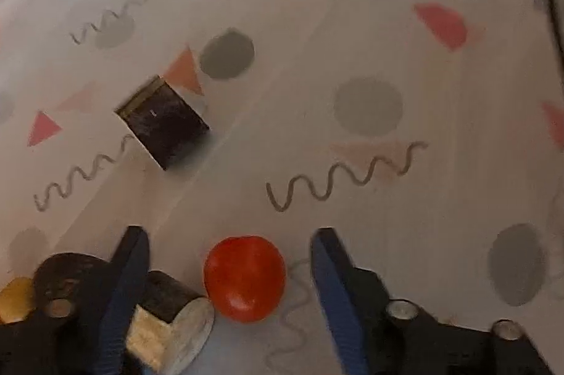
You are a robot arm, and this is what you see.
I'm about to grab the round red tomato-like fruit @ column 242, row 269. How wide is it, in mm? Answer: 28 millimetres
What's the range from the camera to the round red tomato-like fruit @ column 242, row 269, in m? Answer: 0.120 metres
